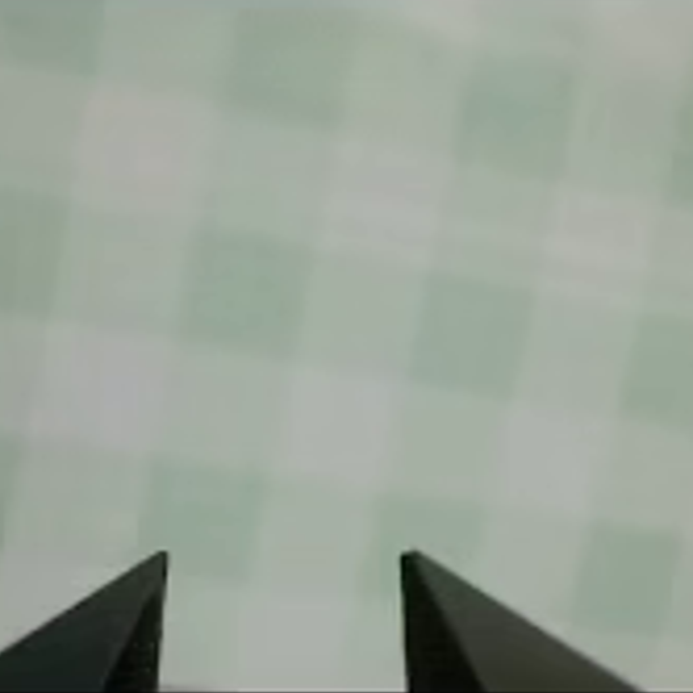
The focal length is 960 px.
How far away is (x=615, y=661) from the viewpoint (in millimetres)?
364

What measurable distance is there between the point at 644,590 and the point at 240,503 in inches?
6.29

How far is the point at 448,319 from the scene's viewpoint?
33.9cm

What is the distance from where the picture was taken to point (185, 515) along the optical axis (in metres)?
0.317

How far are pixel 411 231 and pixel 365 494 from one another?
9.3 centimetres

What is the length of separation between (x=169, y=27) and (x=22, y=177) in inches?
2.68

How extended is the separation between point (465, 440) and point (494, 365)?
1.13 inches

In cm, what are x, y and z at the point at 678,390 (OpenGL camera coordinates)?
(12.3, -1.7, -36.6)

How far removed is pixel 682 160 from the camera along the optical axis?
0.363 meters

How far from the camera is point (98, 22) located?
0.305m

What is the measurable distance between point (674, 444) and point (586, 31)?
0.504 ft

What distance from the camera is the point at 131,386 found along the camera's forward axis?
1.016 ft

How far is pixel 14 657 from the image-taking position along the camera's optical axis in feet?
0.442

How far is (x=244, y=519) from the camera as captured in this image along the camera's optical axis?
32.2 centimetres

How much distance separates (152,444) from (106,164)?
9.2cm

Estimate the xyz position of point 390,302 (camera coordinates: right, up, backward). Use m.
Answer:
(0.015, 0.015, -0.333)

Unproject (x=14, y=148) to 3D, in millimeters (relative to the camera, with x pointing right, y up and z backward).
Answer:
(-104, 62, -297)

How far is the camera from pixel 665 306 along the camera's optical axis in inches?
14.31
